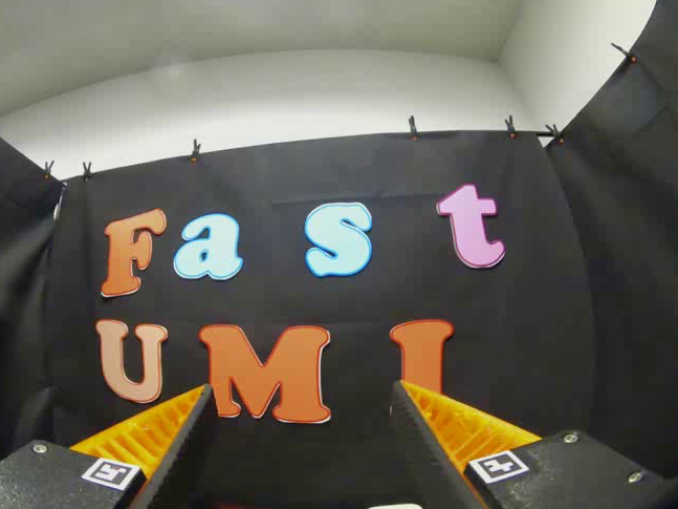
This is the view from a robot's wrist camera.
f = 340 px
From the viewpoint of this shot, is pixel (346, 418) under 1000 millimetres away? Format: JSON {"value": true}
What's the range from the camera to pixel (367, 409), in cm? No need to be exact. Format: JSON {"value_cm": 76}
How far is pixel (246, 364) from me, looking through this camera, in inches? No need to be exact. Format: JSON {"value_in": 32}
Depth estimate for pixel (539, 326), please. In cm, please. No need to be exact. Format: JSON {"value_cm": 81}
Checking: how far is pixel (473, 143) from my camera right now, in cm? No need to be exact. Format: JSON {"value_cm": 108}
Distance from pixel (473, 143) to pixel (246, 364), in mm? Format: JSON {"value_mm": 1069}
